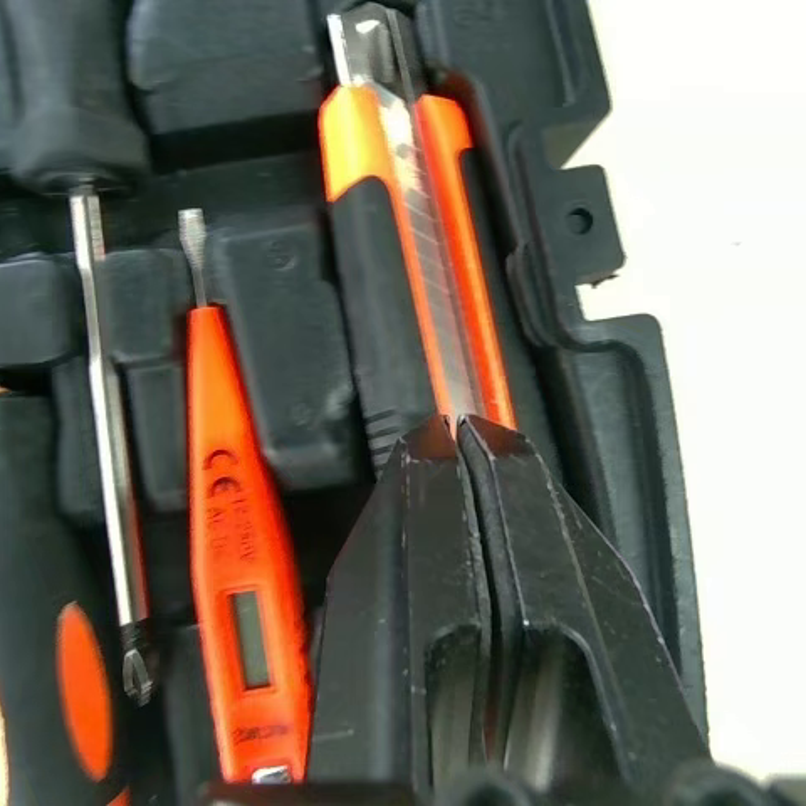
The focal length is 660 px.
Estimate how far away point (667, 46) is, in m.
0.134
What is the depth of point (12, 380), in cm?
12.0
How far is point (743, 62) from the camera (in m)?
0.135
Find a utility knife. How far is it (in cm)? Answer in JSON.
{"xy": [402, 252], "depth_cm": 11.6}
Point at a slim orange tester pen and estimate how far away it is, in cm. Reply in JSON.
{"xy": [225, 506], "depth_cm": 11.5}
